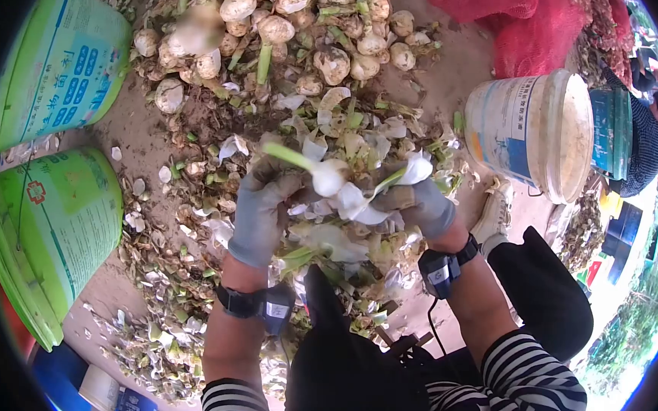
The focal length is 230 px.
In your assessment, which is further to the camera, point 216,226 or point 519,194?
point 519,194

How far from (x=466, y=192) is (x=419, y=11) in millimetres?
448

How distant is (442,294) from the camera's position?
0.266m

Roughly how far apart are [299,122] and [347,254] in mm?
219

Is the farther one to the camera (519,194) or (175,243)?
(519,194)

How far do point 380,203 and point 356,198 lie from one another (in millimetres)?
31

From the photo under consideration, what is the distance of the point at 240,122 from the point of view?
36.6 centimetres

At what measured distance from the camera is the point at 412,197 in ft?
0.765

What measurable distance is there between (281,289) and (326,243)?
0.373 feet

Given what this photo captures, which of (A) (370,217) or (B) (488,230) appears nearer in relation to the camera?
(A) (370,217)

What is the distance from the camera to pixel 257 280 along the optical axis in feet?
0.862

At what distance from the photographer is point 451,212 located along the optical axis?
26.4cm

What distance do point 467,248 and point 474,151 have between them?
30.6 cm

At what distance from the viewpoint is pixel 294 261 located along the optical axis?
40.4 cm

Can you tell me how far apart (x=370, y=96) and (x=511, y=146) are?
0.937ft

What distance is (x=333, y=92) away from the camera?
0.331 m

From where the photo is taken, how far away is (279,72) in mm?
342

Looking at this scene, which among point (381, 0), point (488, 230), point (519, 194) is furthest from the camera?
point (519, 194)

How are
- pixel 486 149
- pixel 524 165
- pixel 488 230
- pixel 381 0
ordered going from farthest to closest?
pixel 488 230, pixel 486 149, pixel 524 165, pixel 381 0

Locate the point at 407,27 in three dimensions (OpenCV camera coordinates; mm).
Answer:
(138, -315, 307)

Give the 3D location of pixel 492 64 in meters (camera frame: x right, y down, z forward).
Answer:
(0.417, -0.355, 0.404)

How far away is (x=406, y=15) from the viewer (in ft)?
0.968

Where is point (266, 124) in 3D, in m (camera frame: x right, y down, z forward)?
(-0.106, -0.135, 0.366)
